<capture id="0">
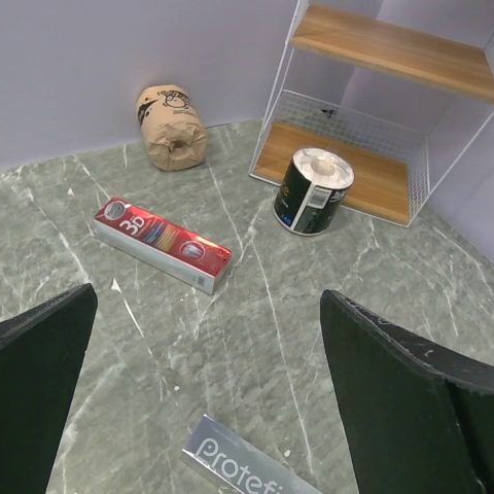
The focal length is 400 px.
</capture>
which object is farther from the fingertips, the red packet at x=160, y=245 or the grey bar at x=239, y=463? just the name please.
The red packet
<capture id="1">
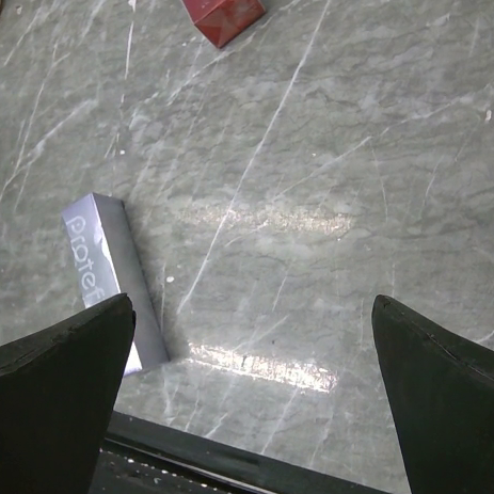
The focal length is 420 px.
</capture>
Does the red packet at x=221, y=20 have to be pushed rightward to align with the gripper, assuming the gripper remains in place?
Yep
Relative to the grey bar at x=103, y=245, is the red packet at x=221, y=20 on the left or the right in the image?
Right
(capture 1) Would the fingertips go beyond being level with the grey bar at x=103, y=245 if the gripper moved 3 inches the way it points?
Nope
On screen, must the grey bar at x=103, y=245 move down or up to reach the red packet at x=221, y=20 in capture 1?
Up
